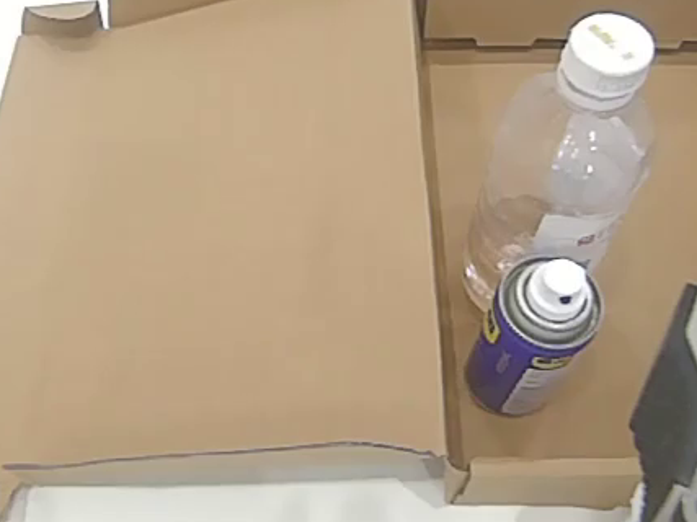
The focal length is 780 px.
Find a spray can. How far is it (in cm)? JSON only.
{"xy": [541, 318], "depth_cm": 31.2}
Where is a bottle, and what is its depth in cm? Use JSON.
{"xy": [570, 157], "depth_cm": 30.3}
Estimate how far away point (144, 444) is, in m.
0.369
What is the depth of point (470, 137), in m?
0.481
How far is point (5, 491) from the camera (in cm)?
37.5
